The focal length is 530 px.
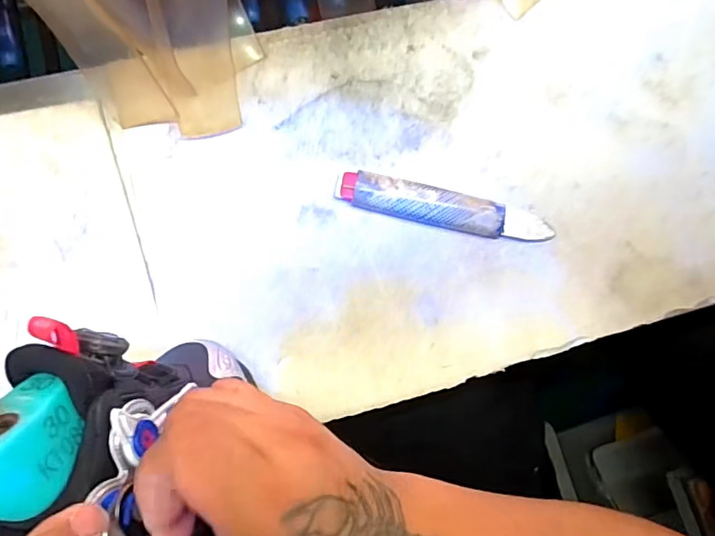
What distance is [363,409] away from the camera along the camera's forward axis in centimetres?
37.6

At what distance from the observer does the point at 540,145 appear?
41.7 cm

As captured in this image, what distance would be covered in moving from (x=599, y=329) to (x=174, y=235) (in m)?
0.325

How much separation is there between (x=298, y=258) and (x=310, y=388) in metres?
0.094

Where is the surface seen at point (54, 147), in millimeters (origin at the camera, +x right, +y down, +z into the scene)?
(-218, -87, 379)

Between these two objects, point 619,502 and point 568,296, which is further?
point 619,502

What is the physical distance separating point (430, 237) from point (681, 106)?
238 millimetres

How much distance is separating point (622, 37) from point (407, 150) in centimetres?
21.0

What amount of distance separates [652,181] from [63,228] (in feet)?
1.482

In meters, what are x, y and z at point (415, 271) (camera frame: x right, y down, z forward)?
(0.043, 0.002, 0.393)

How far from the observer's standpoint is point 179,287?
377mm

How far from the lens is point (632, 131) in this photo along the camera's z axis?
42.6cm

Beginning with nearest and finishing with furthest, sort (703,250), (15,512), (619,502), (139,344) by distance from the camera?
(15,512), (139,344), (703,250), (619,502)

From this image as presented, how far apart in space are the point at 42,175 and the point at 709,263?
0.506m

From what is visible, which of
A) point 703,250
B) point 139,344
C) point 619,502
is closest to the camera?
point 139,344

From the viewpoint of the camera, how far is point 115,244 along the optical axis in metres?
0.377

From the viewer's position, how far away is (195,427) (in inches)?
7.73

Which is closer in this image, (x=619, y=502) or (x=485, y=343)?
(x=485, y=343)

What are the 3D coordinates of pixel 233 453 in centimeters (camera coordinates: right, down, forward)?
(-4.5, 6.8, 19.1)

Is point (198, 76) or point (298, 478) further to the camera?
point (198, 76)

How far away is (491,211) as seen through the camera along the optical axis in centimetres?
39.1

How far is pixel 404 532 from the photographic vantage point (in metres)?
0.228

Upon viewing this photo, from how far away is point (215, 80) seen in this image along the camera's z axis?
396 mm
